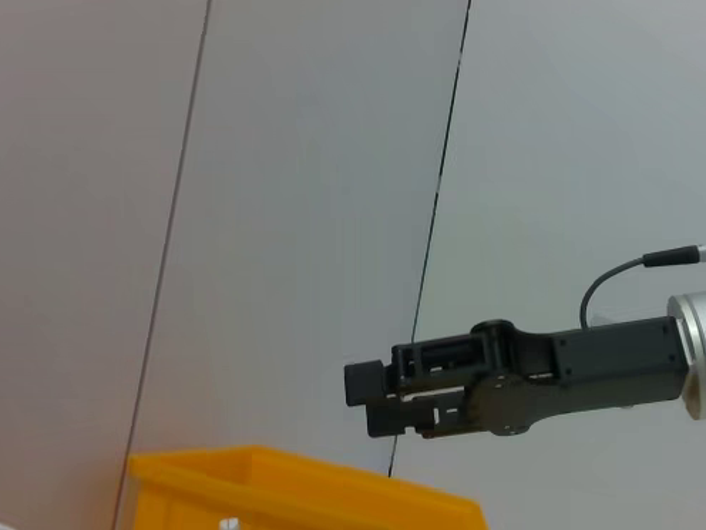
(1) Guess how far point (256,89) is from the lens. Tell me briefly.
Solution: Close to 26.1 inches.
(2) What is the distance between the camera and point (446,228)? Tell me briefly.
Solution: I'd say 37.6 inches.
(3) please estimate depth for point (239,405)
Tell me briefly.
Solution: About 27.2 inches from the camera.
(4) point (76,221) or point (638,84) nearer to camera
Tell me briefly.
Solution: Point (76,221) is closest.
